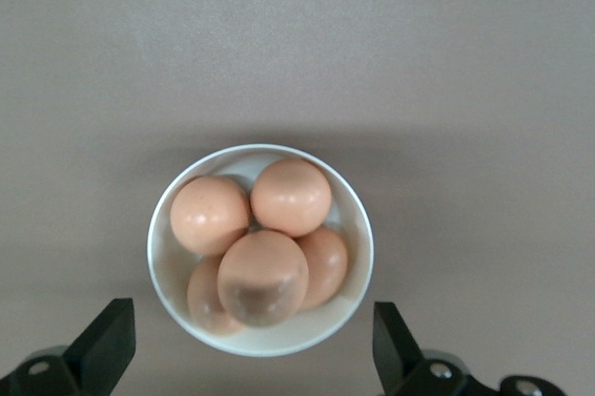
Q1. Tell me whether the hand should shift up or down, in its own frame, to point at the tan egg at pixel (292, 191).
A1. Up

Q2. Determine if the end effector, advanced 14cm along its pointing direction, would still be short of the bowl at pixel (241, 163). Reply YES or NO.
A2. NO

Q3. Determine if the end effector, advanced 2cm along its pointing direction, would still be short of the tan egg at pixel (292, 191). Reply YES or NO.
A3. YES

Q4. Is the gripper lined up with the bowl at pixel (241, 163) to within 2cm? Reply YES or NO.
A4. NO

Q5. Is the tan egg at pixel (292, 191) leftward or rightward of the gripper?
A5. Right

